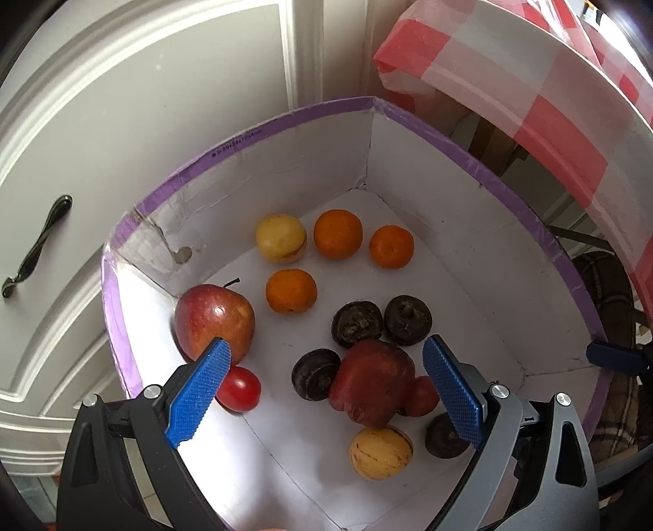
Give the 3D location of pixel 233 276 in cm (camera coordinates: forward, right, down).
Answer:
(26.0, -10.3, 0.6)

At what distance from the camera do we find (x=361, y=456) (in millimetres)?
173

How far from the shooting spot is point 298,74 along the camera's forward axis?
0.20 meters

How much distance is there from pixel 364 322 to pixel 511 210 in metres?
0.16

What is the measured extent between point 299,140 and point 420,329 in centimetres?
21.2

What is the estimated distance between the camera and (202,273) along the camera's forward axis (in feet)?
0.82

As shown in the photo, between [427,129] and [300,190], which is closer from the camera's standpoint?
[427,129]

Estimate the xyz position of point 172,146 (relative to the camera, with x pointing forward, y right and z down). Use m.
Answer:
(0.170, -0.136, -0.109)

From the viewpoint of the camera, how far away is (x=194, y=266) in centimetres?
23.7

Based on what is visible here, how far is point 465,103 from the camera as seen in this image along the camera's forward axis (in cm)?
11.7

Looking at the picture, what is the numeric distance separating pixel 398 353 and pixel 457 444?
116 mm

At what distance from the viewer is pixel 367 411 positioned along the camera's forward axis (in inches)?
7.09

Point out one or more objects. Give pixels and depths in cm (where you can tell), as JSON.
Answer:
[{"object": "dark handle", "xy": [36, 249]}, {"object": "yellow fruit", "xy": [280, 238], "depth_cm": 24.5}, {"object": "red apple", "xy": [214, 320], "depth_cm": 19.5}, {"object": "large dark red fruit", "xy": [373, 382], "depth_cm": 18.1}]

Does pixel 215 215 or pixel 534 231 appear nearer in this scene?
pixel 534 231

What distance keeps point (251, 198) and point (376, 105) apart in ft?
0.51

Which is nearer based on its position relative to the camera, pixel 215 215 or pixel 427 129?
pixel 427 129

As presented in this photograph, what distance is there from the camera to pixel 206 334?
0.19 m

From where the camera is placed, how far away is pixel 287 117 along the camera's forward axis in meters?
0.19
